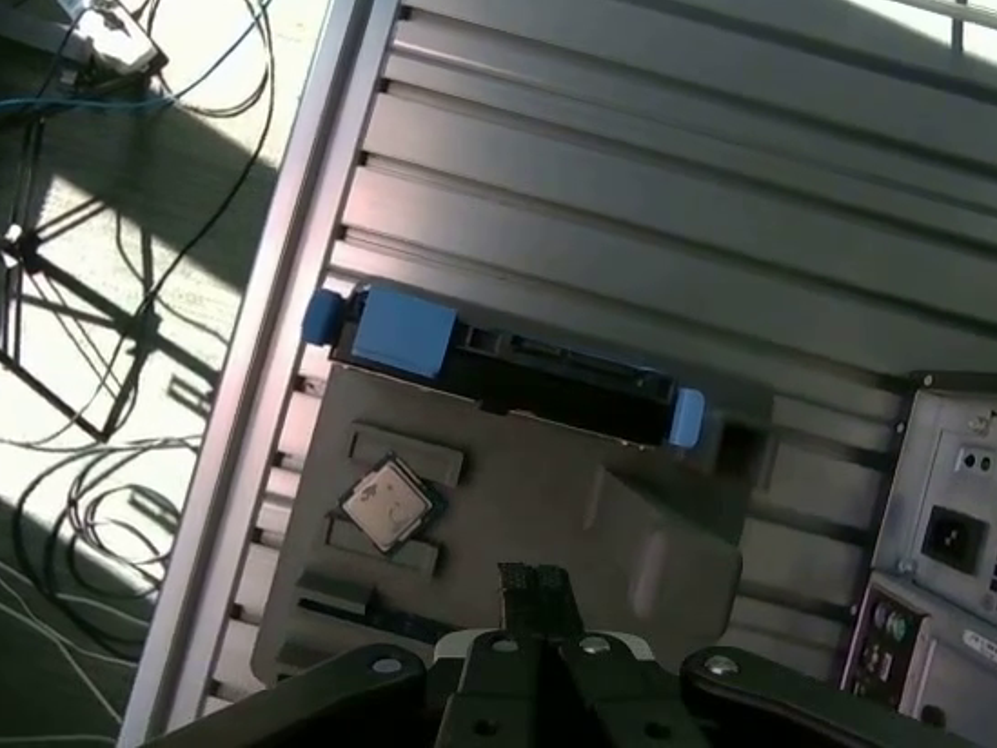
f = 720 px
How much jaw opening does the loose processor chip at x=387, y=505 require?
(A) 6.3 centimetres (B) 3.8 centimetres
B
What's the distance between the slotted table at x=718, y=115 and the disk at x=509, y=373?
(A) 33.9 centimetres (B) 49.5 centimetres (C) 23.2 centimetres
C
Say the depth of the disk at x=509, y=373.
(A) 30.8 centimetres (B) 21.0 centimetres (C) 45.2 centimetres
B
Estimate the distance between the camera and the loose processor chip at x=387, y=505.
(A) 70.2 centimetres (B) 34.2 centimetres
B
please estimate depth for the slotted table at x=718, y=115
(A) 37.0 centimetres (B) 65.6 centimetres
A
